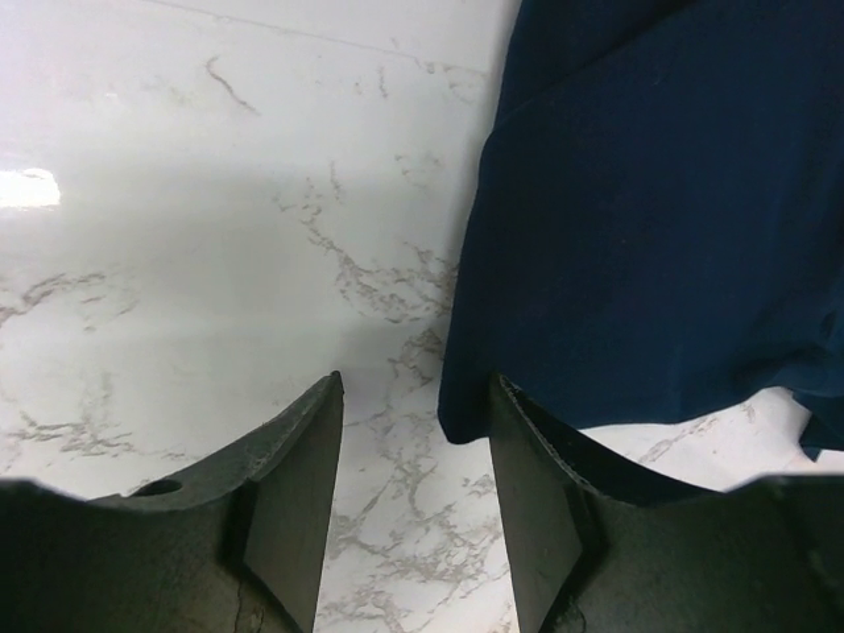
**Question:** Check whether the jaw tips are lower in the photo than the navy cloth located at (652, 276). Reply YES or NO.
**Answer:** YES

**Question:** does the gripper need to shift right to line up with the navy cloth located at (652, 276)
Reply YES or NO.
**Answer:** YES

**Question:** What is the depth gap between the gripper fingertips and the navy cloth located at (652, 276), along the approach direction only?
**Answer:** 0.042 metres

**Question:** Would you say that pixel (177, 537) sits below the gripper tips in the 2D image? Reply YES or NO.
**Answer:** YES

